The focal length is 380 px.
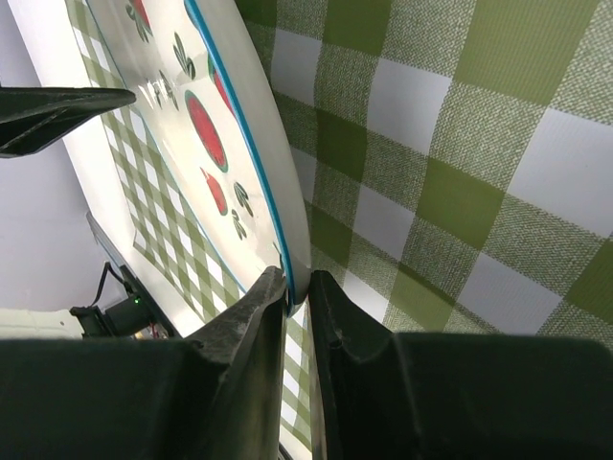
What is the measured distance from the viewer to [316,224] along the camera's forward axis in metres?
0.178

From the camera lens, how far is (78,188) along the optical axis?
0.773 meters

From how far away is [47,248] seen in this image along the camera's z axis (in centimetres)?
79.3

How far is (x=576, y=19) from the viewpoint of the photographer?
7.7 cm

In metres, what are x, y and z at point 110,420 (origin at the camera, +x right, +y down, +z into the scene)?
(-0.015, 0.015, 0.029)

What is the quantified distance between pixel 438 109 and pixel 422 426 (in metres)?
0.098

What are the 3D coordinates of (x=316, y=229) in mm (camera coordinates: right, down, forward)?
(6, 1, 180)

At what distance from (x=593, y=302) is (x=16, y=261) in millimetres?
942

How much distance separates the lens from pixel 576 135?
0.280 ft

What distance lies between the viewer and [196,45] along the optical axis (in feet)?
0.564

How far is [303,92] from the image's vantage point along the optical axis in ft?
0.482

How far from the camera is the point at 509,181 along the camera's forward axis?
0.332 feet

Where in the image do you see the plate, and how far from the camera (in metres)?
(206, 124), 0.198 metres

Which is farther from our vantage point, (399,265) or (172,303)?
(172,303)

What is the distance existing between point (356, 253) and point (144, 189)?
297mm

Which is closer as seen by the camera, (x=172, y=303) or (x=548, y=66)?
(x=548, y=66)

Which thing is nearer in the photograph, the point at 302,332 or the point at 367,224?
the point at 367,224
